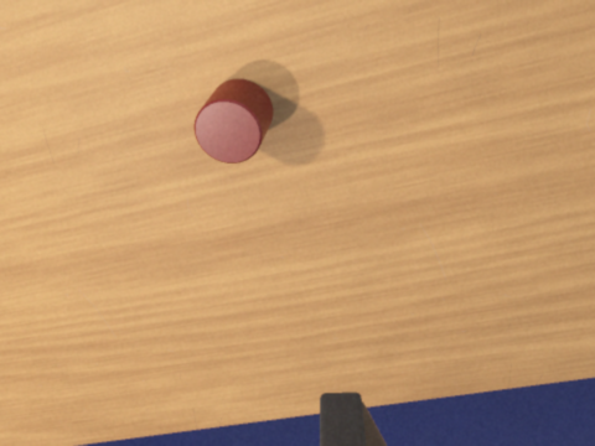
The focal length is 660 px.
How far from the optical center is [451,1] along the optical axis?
1.307 feet

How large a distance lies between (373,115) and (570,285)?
0.653 feet

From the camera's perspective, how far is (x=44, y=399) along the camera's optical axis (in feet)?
2.083

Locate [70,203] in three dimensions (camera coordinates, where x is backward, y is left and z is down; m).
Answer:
(-0.516, 0.174, -0.015)

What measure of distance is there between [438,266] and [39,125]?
0.310 meters

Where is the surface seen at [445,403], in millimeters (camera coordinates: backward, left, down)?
(-851, -192, 234)

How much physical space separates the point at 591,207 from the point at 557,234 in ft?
0.100

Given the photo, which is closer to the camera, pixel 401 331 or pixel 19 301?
pixel 401 331

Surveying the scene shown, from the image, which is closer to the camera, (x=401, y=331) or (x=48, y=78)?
(x=48, y=78)

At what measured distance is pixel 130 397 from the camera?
0.616 meters

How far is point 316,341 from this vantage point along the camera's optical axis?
1.806ft

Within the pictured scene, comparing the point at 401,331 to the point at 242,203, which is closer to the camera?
the point at 242,203

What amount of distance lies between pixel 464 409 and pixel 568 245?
42.3 cm

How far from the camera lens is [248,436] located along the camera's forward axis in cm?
91.4

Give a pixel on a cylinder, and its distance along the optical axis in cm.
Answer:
(233,120), 41.4 cm

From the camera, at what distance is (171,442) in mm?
953

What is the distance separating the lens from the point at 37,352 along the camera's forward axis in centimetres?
60.4

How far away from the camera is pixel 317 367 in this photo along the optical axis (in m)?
0.565
